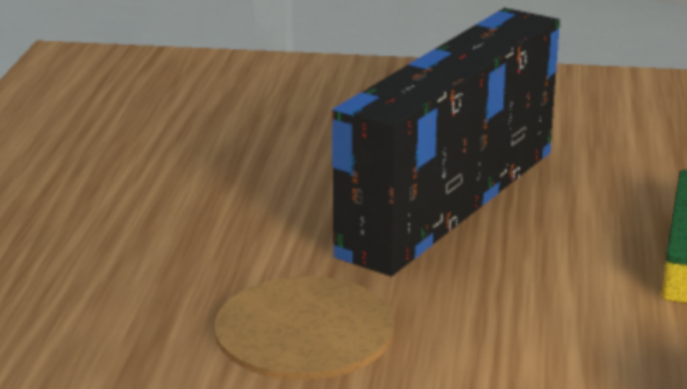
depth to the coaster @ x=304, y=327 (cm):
69.5
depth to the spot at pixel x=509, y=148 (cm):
82.7
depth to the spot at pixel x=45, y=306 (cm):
72.1
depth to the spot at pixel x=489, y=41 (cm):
80.6
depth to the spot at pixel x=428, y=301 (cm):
72.4
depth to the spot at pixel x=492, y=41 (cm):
80.6
